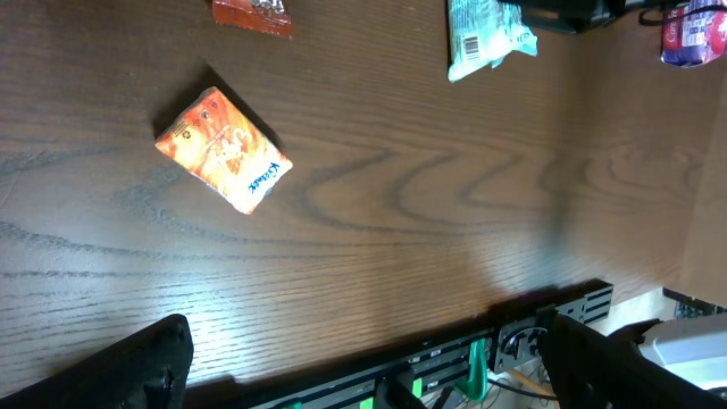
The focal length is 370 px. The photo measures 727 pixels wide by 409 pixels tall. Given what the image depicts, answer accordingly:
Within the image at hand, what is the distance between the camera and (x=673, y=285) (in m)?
0.824

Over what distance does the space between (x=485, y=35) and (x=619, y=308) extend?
2.021ft

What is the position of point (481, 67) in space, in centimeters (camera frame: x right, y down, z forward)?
(11.7, -14.0, 37.4)

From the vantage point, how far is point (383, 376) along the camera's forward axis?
373 mm

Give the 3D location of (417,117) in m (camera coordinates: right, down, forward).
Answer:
(0.049, -0.084, 0.355)

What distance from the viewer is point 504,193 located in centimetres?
44.6

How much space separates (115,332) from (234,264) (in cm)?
9.0

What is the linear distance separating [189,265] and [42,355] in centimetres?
10.0

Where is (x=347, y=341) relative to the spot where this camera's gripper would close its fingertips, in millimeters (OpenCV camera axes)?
(-18, 100, 268)

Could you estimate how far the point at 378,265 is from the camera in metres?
0.365

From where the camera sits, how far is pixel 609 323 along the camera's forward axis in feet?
2.217

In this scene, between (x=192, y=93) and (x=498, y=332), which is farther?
(x=498, y=332)

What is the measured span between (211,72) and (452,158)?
24.3 cm

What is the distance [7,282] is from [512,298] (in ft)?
1.663

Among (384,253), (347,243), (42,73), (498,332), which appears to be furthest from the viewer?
(498,332)

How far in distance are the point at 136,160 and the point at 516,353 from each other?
47.6cm

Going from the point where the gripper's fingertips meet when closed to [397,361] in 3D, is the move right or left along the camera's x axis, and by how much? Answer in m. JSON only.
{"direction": "right", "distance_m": 0.033}

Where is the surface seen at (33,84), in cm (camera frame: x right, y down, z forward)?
(-18.9, -6.9, 20.7)

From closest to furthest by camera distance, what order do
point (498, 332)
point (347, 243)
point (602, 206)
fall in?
point (347, 243), point (498, 332), point (602, 206)

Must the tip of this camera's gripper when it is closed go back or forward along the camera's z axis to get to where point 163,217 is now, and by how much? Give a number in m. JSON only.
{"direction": "forward", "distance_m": 0.160}

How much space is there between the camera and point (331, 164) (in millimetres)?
316

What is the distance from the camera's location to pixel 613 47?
1.670ft

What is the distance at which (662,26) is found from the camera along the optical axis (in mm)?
569

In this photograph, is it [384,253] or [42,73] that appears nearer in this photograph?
[42,73]

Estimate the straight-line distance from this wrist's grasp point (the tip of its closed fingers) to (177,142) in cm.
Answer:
18.7

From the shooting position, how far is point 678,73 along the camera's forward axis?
2.073 ft

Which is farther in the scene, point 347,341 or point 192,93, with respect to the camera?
point 347,341
